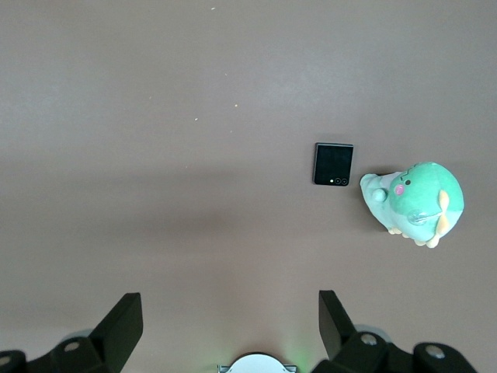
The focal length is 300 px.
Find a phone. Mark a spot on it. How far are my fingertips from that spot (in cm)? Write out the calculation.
Where the fingertips would meet: at (230, 297), depth ≈ 16.4 cm
Phone: at (334, 157), depth ≈ 59.2 cm
Forward = object depth - fingertip depth = 59.2 - 16.4 = 42.8 cm
Right of the fingertips ≈ 17.6 cm
Down from the fingertips ≈ -12.0 cm
Total distance = √(forward² + right² + down²) = √(42.8² + 17.6² + (-12.0)²) = 47.8 cm
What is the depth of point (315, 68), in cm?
56.2
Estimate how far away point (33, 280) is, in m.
0.68
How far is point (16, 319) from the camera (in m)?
0.70
